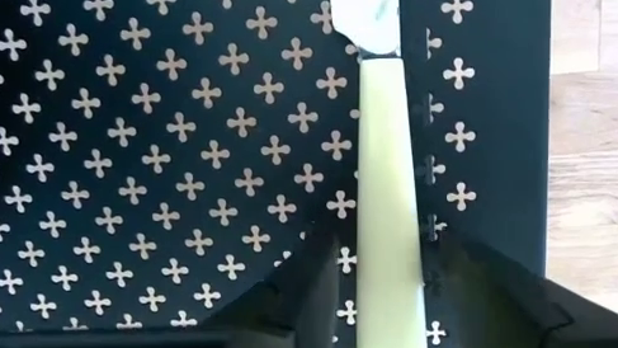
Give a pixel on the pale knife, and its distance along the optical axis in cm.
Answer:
[382,153], 9.6 cm

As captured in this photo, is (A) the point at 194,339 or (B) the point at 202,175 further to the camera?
(B) the point at 202,175

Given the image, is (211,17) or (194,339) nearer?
(194,339)

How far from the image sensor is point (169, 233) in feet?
0.376

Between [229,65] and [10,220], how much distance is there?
73mm

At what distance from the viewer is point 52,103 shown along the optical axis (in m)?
0.109

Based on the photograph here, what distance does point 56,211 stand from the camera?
0.116 metres

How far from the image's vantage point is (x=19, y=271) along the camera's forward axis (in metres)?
0.120

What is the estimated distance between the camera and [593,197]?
0.234 meters

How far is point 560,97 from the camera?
0.223 metres

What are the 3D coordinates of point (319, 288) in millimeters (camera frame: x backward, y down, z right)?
(-74, 21, 2)

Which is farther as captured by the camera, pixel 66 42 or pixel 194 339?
pixel 66 42

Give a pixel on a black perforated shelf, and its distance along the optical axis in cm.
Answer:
(169, 128), 10.8 cm

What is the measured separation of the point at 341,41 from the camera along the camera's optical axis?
3.92 inches

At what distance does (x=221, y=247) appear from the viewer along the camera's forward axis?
114mm

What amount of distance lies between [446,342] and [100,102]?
11.3 cm

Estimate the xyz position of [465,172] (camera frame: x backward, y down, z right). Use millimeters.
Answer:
(-104, 0, 41)

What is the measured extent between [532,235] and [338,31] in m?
0.074

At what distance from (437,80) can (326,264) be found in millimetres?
53
